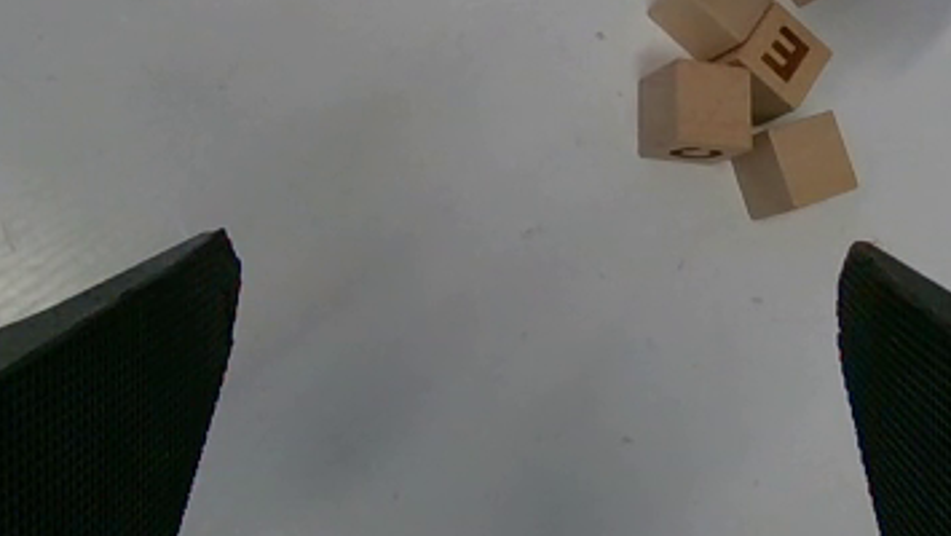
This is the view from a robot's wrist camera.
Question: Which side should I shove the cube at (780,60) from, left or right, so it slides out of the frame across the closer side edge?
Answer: Left

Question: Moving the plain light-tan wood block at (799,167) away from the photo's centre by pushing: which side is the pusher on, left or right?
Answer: Left

